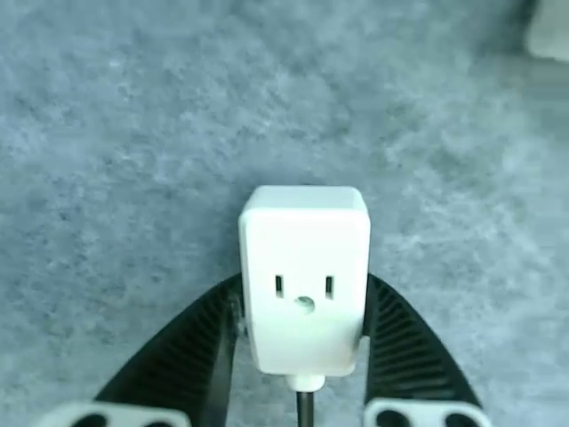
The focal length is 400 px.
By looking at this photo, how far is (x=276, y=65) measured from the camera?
115 millimetres

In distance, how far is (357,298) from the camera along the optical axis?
0.345 feet

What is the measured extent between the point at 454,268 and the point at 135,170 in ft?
0.361

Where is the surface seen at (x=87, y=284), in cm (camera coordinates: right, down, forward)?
(-7.3, 2.5, 14.1)

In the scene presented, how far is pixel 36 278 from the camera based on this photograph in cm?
14.1

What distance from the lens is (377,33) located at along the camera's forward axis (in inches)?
4.43

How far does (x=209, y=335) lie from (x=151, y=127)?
0.215ft

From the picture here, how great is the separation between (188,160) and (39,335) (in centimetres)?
9.1

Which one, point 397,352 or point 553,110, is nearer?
point 397,352

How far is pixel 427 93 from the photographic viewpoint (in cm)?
11.8

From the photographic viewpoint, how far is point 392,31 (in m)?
0.112

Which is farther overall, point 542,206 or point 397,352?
point 542,206

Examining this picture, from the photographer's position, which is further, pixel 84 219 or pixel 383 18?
pixel 84 219

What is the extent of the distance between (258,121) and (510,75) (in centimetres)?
7.4

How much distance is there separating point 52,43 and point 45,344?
108 mm

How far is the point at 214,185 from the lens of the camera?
12.8 cm

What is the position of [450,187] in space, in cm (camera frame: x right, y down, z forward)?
(4.9, -0.8, 12.7)

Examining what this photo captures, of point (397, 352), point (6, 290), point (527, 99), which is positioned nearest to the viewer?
point (397, 352)

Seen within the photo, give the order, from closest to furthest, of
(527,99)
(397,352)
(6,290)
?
(397,352) → (527,99) → (6,290)

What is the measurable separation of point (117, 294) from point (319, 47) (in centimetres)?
10.7

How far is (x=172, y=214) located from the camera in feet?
0.432

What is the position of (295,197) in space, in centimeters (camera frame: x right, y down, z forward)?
(0.0, -0.4, 10.4)

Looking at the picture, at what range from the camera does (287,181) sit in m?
0.127
